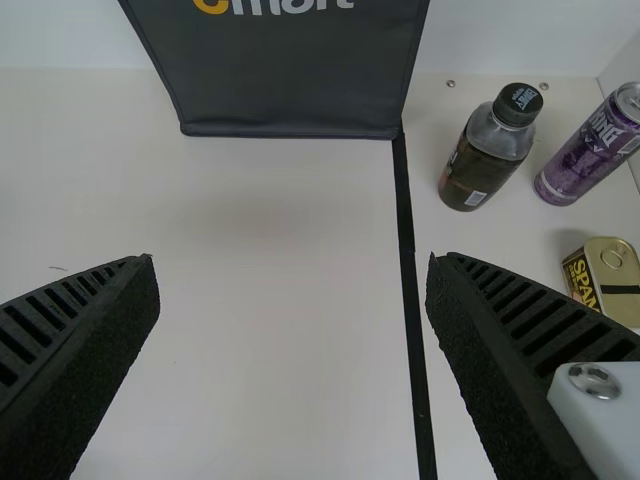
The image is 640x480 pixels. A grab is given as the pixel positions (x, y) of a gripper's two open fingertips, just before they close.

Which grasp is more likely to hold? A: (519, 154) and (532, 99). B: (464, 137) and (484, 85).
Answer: A

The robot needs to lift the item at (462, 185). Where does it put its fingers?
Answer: [[470, 108], [542, 141]]

